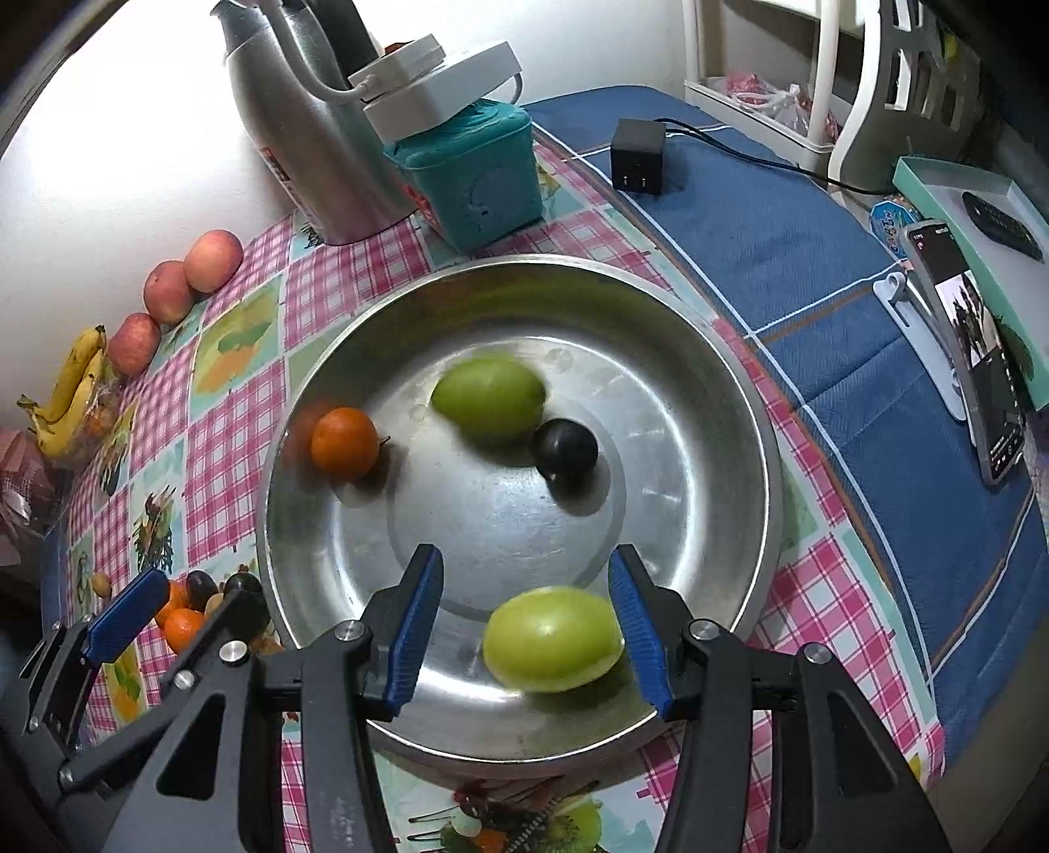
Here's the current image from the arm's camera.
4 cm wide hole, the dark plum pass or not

yep

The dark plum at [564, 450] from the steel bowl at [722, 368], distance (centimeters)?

7.5 cm

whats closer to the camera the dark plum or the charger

the dark plum

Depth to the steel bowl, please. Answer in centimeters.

15.0 cm

